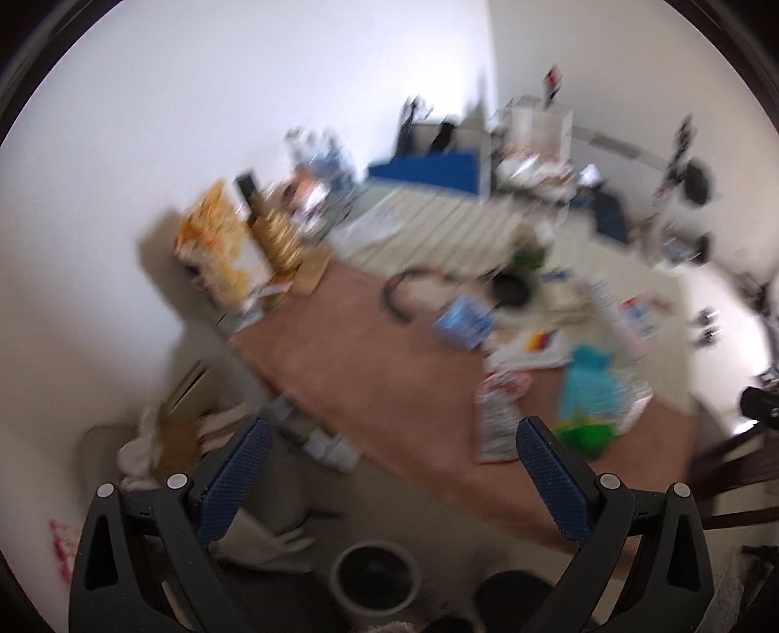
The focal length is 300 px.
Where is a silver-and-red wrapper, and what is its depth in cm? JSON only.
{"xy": [496, 418], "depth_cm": 41.7}
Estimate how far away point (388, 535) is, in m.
0.884
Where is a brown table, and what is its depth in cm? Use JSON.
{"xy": [351, 360], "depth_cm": 53.6}
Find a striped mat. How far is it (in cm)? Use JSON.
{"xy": [438, 228], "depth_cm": 73.3}
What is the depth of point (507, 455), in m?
0.386
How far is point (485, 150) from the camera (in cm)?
100.1
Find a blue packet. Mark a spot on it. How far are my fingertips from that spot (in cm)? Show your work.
Where the fingertips would meet: pixel (389, 404), depth ≈ 13.1 cm
Blue packet: pixel (463, 321), depth ≈ 53.6 cm
Ahead = object depth - fingertip depth = 53.6 - 13.1 = 40.5 cm
Right of the fingertips ≈ 13.5 cm
Down from the fingertips ≈ -4.5 cm
Total distance = √(ahead² + right² + down²) = √(40.5² + 13.5² + (-4.5)²) = 42.9 cm
